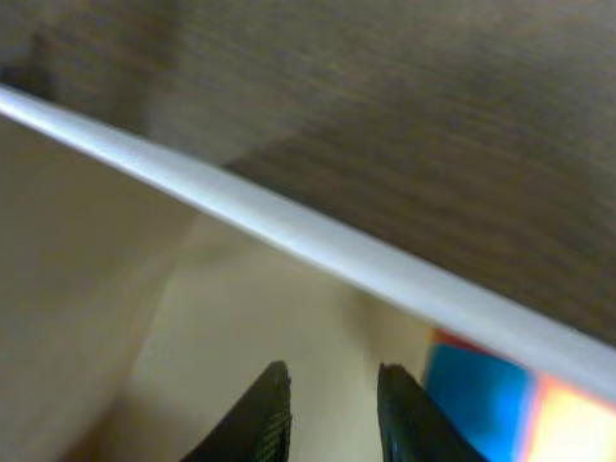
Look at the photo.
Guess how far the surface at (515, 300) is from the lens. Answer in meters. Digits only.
0.138
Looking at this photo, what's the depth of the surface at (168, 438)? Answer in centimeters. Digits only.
17.2
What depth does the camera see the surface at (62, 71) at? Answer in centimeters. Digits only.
19.7
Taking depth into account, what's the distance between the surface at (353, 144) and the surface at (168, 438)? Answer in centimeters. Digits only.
13.9
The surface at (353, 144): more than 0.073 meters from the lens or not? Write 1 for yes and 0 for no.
1
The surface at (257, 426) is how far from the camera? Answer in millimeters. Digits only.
64
